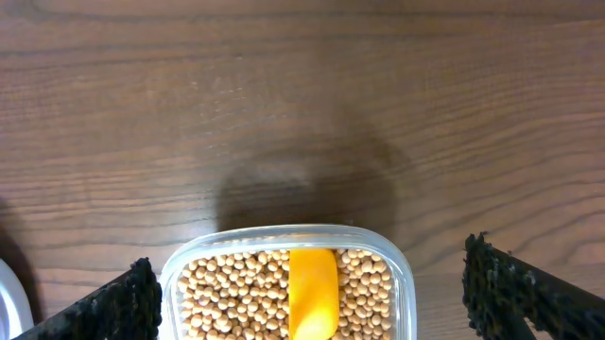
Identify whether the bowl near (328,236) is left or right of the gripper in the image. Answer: Right
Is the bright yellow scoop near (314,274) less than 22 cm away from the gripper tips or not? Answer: Yep
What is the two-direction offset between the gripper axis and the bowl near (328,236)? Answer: Right 1.7 cm, down 4.2 cm
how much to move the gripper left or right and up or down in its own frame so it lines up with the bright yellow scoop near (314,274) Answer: Right 0.9 cm, down 6.6 cm
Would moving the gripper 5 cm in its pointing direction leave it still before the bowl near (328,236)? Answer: Yep
